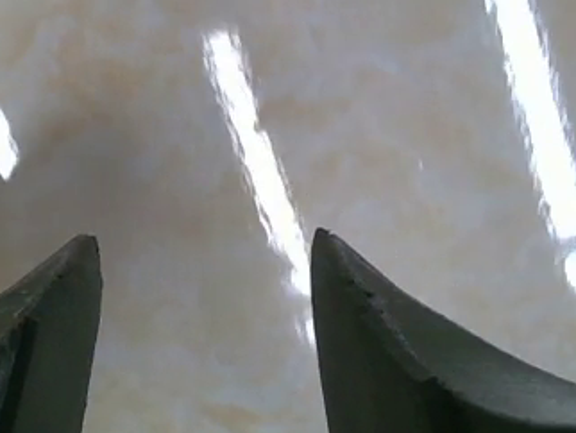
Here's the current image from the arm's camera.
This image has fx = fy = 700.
Query: Which one is less deep in the scene, the surface at <319, 426> or the surface at <474, 356>?
Result: the surface at <474, 356>
Query: Determine whether the surface at <464, 18> is positioned at a distance of less than 16 cm from the camera.
Result: no
Query: what is distance of the surface at <283, 33> to the camera
Result: ~27.9 cm
Query: I'd like the distance from the camera to the surface at <20, 120>.
Result: ~29.9 cm
